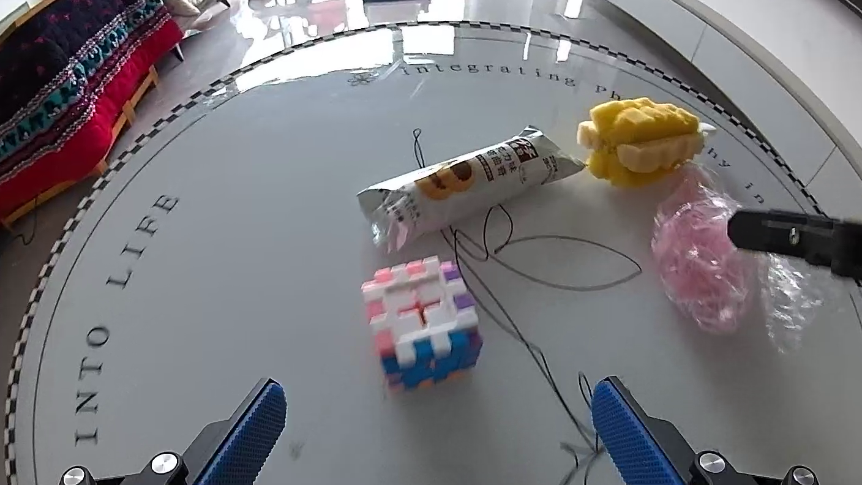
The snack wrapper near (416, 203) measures 0.032 metres across.
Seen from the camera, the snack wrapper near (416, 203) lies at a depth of 0.185 metres.
